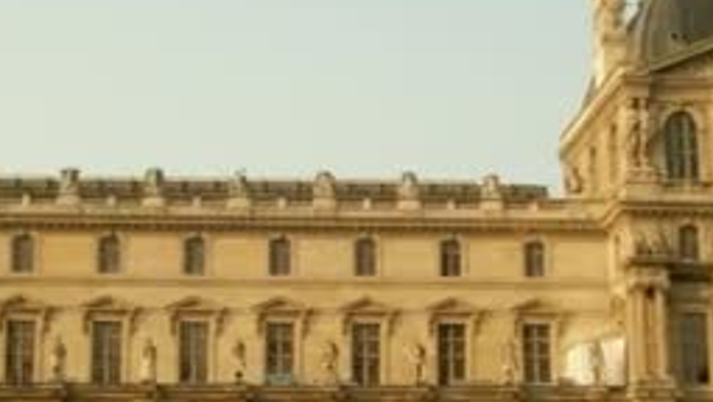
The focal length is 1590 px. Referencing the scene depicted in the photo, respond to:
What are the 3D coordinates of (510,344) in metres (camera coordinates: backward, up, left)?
(-55.18, -4.97, -5.29)

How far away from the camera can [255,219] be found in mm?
55368

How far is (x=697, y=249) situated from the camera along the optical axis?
54288 mm

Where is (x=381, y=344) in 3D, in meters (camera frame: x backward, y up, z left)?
(-55.28, -4.99, -0.86)

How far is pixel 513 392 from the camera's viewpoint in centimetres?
5122

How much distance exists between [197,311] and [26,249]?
20.7 feet

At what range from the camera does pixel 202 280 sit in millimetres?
55082

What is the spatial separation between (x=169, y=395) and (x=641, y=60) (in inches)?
796

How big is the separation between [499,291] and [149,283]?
12.2 metres

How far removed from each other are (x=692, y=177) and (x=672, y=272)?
150 inches

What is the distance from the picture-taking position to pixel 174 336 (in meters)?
54.6

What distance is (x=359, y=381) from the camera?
54707mm

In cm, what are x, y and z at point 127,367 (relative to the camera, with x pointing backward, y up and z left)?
(-5413, -569, 783)

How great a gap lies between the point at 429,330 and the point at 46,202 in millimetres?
14076

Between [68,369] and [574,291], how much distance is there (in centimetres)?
1769

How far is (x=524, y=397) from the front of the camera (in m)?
51.5

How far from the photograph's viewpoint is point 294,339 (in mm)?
55036

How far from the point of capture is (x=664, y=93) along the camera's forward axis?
182 feet
